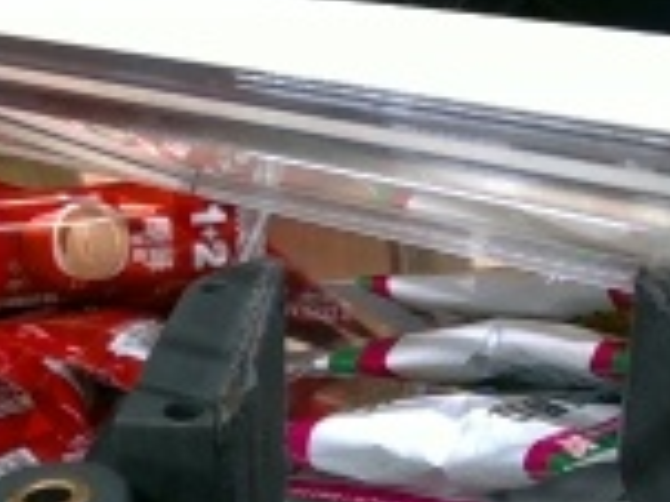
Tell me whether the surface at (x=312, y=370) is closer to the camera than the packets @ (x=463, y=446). nope
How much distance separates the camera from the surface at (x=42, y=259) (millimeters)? about 181 mm
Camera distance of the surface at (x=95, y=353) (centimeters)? about 16.3 cm
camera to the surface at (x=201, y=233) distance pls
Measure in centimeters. about 19.1 cm
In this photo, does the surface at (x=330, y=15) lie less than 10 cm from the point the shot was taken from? nope
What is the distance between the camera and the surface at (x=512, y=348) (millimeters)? about 163 mm
